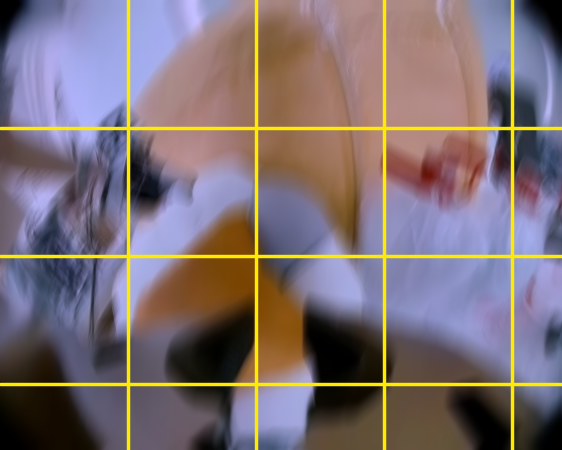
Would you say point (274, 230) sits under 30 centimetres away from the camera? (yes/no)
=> no
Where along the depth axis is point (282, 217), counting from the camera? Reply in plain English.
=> Estimated at 35.0 centimetres.
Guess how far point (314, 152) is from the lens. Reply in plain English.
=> That's 40.0 centimetres.
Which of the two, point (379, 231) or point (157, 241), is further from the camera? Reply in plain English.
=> Point (157, 241) lies farther out.
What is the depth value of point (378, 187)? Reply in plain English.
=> Roughly 28.9 centimetres from the viewpoint.
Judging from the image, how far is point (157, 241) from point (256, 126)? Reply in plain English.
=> Roughly 55.1 centimetres.
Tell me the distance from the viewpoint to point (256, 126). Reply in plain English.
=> Depth: 40.2 centimetres.
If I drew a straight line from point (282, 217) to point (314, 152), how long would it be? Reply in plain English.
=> That's roughly 21.4 centimetres.
